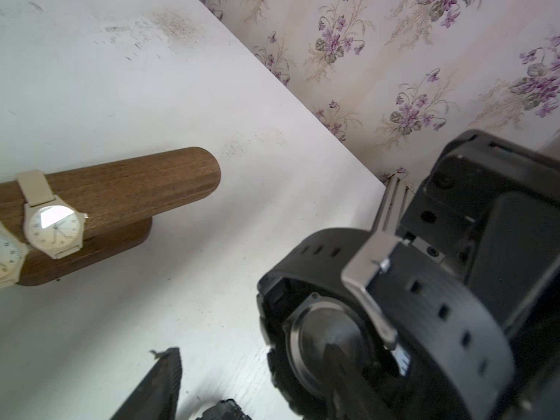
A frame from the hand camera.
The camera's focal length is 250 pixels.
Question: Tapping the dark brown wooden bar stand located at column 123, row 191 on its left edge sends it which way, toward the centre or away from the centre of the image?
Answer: Toward the centre

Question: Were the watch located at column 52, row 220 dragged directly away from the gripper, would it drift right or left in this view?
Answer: Left

